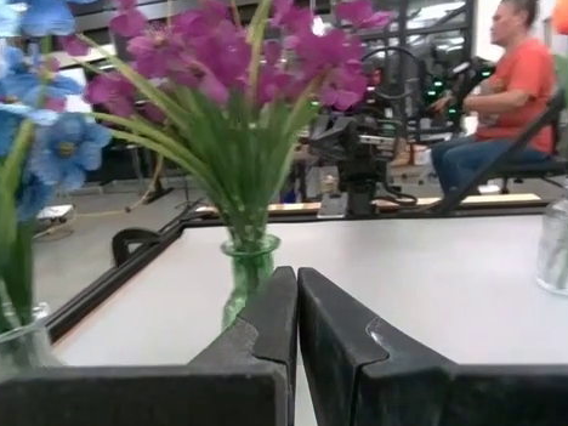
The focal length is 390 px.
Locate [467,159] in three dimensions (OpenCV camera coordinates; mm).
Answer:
(970, -282, 2149)

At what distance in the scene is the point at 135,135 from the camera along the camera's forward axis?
264mm

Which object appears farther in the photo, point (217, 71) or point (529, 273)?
point (529, 273)

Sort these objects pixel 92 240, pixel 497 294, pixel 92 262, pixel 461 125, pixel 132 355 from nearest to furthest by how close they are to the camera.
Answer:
pixel 132 355
pixel 497 294
pixel 461 125
pixel 92 262
pixel 92 240

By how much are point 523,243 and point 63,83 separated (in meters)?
0.638

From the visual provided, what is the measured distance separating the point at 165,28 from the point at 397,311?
0.381m

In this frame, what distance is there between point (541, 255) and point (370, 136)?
258 millimetres

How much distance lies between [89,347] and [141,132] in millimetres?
298

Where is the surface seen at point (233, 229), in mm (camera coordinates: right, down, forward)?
(-40, 13, 305)

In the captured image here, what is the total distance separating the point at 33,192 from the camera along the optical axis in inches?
7.26

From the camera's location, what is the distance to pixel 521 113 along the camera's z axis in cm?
205.9

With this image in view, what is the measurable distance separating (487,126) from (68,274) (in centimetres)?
283.8

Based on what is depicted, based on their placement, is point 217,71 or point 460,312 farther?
point 460,312

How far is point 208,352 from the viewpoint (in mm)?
61

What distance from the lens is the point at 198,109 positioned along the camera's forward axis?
25.4cm

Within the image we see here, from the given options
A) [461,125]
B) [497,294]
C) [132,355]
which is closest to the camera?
[132,355]

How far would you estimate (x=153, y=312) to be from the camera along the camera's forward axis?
0.499 metres

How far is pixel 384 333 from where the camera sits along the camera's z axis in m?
0.069

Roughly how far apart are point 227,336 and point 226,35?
20.1 centimetres

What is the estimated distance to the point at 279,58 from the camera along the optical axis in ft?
0.862

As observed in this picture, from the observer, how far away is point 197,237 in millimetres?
759

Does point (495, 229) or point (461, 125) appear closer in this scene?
point (495, 229)

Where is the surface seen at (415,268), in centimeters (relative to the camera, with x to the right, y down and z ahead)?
(18.2, 7.8, 55.8)
